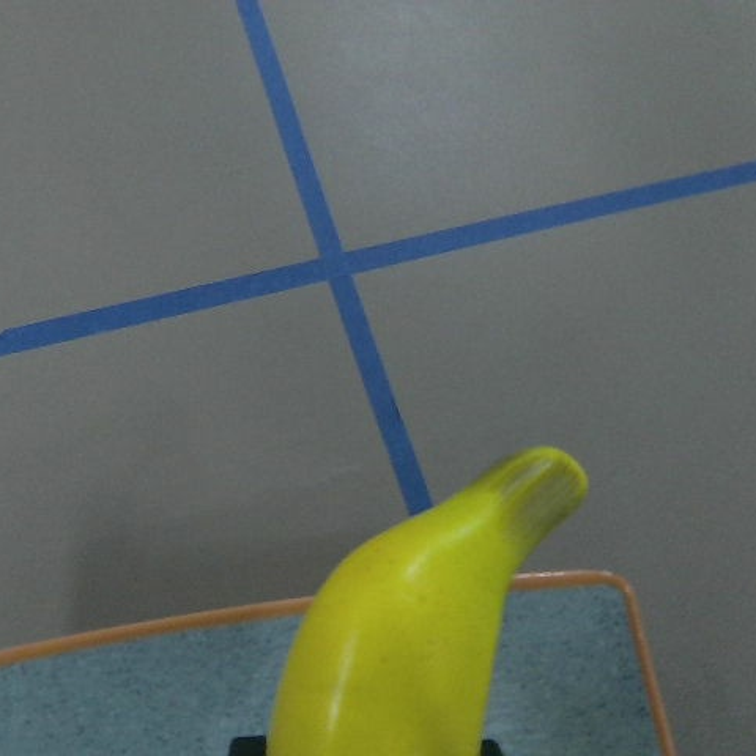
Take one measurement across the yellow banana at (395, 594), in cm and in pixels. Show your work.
True size ≈ 3.8 cm
Edges: (335, 570), (497, 637)
Size in the image = √((497 - 335)² + (637 - 570)²) = 175 px
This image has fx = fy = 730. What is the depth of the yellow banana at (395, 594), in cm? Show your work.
Distance from the camera = focal length · true size / size in the image = 730 · 3.8 / 175 = 15.9 cm
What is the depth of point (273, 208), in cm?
30.6
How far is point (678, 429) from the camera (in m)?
0.299
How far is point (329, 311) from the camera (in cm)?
29.6
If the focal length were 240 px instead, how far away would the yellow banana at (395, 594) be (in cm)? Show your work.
Distance from the camera = focal length · true size / size in the image = 240 · 3.8 / 175 = 5.2 cm
